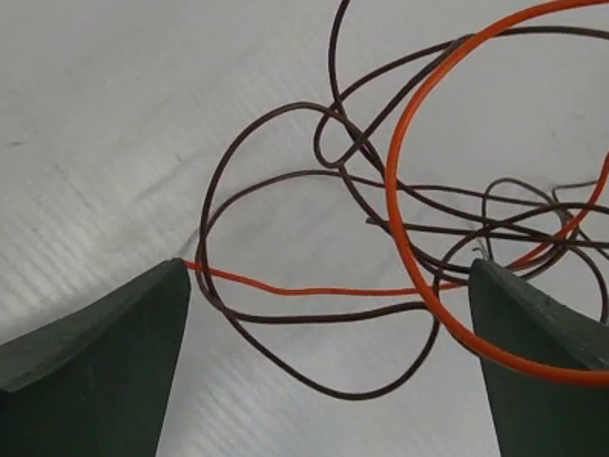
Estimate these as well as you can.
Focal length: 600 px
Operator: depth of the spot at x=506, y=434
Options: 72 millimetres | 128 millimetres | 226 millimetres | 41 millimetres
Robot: 128 millimetres
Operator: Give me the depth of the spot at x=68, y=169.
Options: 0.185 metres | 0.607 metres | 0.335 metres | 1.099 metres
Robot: 0.185 metres
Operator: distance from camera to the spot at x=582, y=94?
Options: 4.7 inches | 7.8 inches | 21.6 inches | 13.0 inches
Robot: 13.0 inches
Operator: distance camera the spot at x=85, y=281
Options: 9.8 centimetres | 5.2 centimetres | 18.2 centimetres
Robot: 18.2 centimetres
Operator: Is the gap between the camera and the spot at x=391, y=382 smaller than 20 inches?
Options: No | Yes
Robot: Yes
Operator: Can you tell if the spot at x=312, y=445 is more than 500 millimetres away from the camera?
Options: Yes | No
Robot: No
